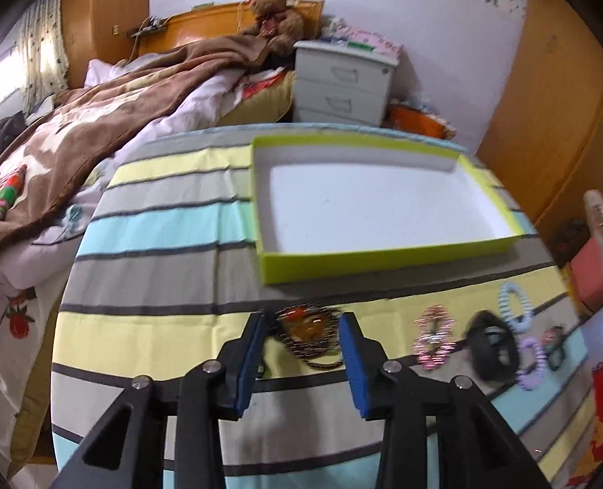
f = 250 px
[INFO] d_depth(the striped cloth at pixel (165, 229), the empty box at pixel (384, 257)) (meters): 0.027
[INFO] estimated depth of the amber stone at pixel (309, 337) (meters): 0.144
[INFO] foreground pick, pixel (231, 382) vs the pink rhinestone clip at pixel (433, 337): pixel (231, 382)
